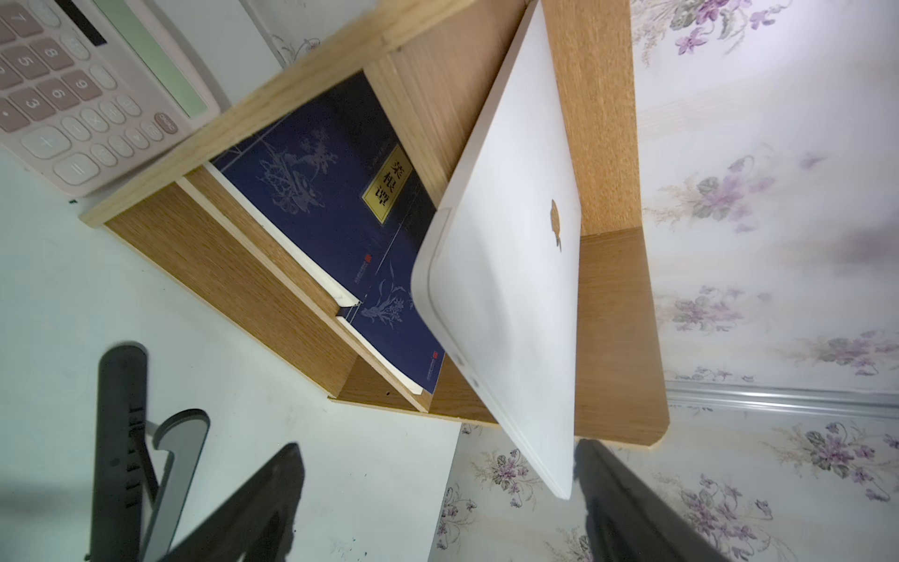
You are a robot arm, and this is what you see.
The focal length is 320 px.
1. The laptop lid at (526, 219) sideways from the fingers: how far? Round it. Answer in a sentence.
Measured sideways from the fingers, the position of the laptop lid at (526, 219) is 2 inches to the right.
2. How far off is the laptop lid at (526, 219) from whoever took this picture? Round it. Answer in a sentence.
The laptop lid at (526, 219) lies at roughly 7 inches from the camera.
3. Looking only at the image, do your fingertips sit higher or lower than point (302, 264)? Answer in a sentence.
The fingertips are lower in the image.
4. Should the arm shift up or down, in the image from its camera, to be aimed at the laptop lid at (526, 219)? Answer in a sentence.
For the fingers to point right at the laptop lid at (526, 219), the wrist-cam view says move up.
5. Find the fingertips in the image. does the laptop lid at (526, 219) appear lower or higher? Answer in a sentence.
In the image, the laptop lid at (526, 219) appears higher than the fingertips.
